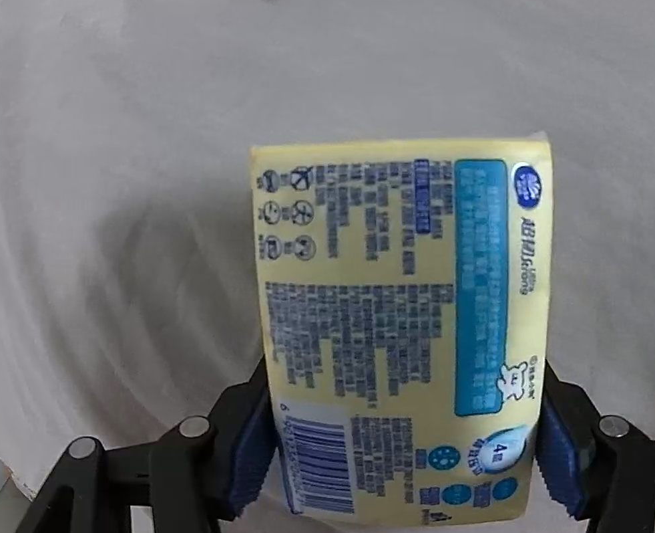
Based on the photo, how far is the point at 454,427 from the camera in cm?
7.4

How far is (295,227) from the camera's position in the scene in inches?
2.92

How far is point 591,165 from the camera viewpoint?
0.315 ft

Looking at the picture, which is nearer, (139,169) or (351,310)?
(351,310)

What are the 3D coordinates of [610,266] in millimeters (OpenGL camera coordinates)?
(83, -1, -99)

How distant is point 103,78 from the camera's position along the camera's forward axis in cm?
12.3

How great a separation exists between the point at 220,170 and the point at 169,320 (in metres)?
0.053

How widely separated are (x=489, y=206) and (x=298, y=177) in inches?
1.34

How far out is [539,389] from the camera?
0.071 m

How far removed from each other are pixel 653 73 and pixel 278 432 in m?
0.148

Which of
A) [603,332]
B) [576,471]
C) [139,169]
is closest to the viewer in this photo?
[576,471]

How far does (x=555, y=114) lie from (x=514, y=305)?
0.212ft

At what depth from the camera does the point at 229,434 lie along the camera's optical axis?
0.078m

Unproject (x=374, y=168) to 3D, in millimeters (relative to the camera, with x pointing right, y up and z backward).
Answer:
(8, 17, -68)

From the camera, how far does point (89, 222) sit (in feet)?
0.435

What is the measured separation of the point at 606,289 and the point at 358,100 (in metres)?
0.092

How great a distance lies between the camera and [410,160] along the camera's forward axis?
2.62 inches

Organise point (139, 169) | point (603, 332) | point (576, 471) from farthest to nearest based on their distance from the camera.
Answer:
point (139, 169) → point (603, 332) → point (576, 471)

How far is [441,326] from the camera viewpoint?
0.233 feet

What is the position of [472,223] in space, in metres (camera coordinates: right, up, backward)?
(0.025, 0.007, -0.067)

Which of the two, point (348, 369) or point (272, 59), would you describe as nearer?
point (348, 369)

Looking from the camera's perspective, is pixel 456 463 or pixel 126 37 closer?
pixel 456 463
